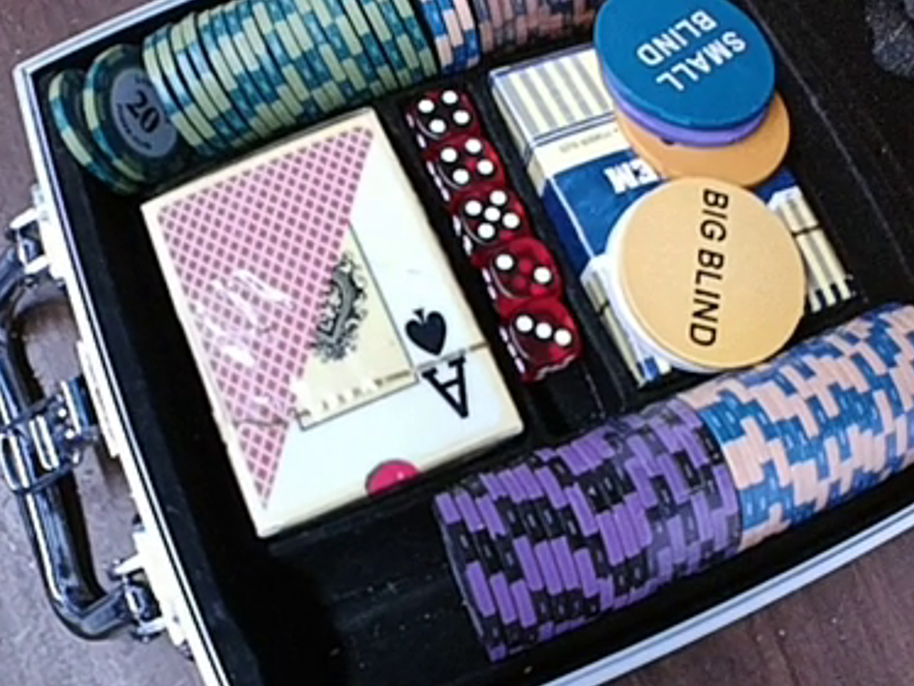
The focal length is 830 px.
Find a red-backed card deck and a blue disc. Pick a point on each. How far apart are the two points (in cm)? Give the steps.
Red-backed card deck: pixel (349, 371), depth: about 18.6 cm
Blue disc: pixel (682, 52), depth: about 18.2 cm
Gap across the image: about 11.8 cm
Depth gap = 18.6 - 18.2 = 0.4 cm
Distance = sqrt(gap across the image^2 + depth gap^2) = sqrt(11.8^2 + 0.4^2) = 11.8 cm
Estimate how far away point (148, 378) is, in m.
0.179
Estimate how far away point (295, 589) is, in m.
0.195
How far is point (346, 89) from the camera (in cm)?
19.4
